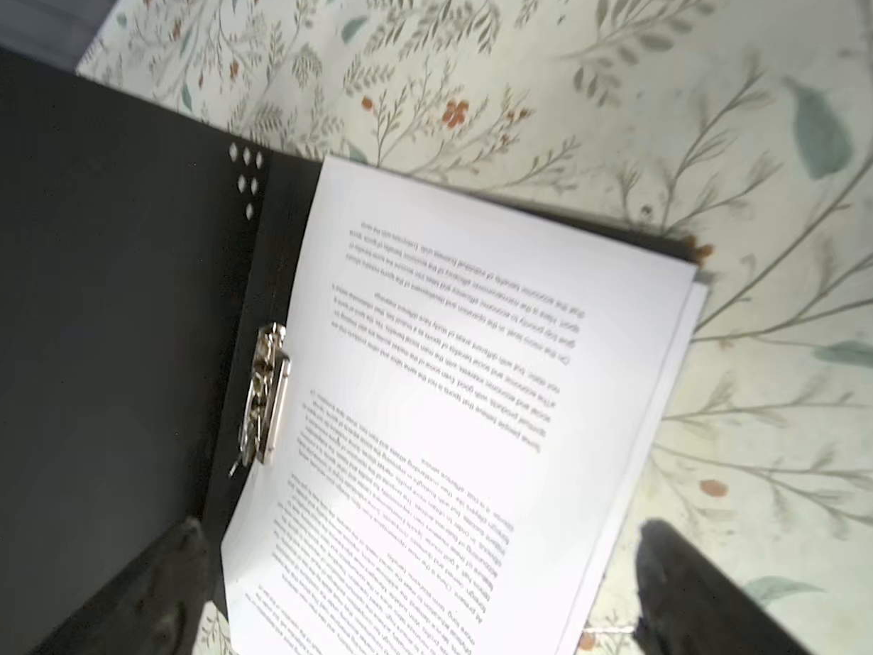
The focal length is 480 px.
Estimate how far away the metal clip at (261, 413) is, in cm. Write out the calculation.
Physical size ≈ 9.2 cm
Edge pixels: (252, 462), (279, 324)
Size in pixels = √((279 - 252)² + (462 - 324)²) = 141 px
Depth = focal length · physical size / size in pixels = 480 · 9.2 / 141 = 31.3 cm
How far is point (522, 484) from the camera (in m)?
0.21
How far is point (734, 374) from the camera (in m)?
0.17
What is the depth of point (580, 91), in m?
0.20
